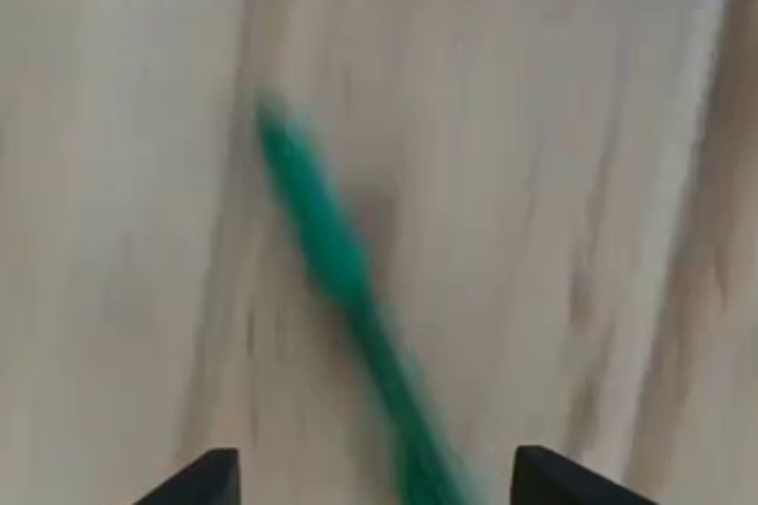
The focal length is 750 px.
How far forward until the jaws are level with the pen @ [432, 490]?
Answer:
Projected onto the approach axis, the distance from the fingertips to the pen @ [432, 490] comes to 4.3 centimetres.
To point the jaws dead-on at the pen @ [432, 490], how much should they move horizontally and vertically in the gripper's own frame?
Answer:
Aligning the claw with the pen @ [432, 490] in the end effector's frame takes 1.4 centimetres to the right and 2.8 centimetres down.
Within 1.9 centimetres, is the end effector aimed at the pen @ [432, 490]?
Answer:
no
